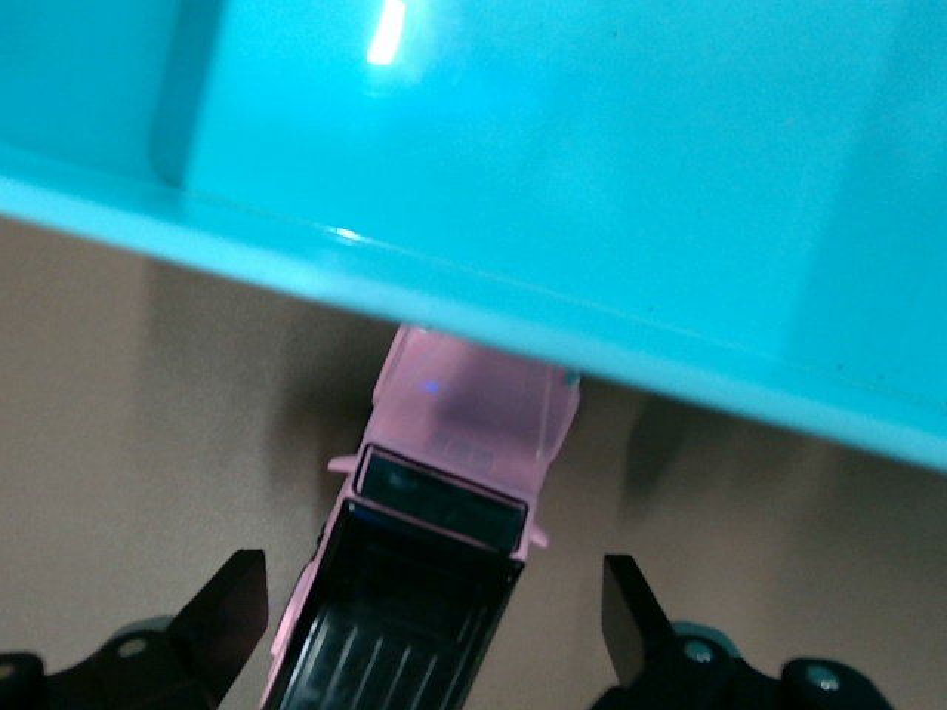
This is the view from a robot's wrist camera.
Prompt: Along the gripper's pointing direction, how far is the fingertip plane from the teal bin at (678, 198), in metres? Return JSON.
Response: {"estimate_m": 0.016}

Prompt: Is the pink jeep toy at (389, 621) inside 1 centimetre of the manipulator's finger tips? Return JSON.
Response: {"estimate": false}

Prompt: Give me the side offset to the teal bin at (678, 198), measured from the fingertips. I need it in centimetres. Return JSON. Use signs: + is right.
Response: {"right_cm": 7.0}

